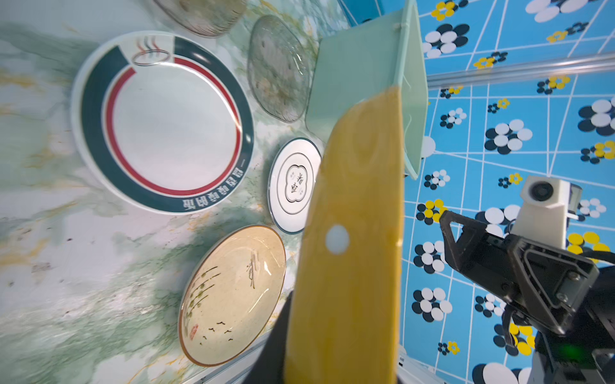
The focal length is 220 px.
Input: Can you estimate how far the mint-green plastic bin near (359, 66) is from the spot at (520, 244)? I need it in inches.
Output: 13.2 in
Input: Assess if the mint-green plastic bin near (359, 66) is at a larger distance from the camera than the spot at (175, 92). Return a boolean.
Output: true
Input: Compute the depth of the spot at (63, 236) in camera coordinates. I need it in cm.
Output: 18.3 cm
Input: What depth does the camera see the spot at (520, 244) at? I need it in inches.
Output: 7.7 in
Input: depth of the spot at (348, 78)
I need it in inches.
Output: 15.7 in
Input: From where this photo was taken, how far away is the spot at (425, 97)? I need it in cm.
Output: 64.2 cm
